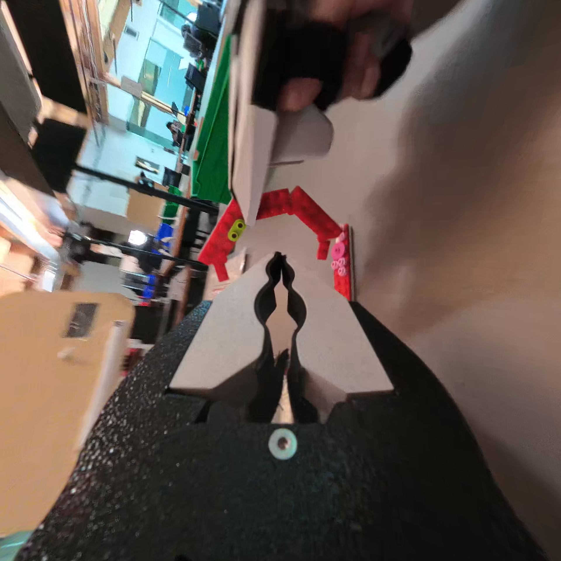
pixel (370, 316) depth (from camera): 9 cm
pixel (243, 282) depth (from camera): 11 cm
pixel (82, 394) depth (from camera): 38 cm
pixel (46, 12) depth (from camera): 36 cm
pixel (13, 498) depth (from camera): 30 cm
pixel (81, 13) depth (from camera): 442 cm
